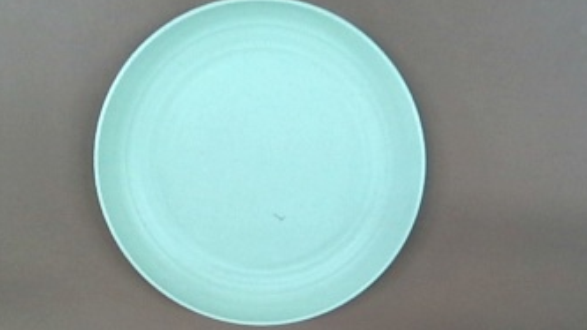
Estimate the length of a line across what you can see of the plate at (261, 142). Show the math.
True size ≈ 22.4 cm
Edges: (94, 160), (423, 160)
Apparent size = 423 - 94 = 329 px
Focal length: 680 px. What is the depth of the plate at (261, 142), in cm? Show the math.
Distance from the camera = focal length × true size / apparent size = 680 × 22.4 / 329 = 46.3 cm
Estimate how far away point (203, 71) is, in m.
0.47
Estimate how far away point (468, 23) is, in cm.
46.8
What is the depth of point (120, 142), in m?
0.47
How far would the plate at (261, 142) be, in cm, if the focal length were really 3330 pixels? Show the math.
Distance from the camera = focal length × true size / apparent size = 3330 × 22.4 / 329 = 226.7 cm
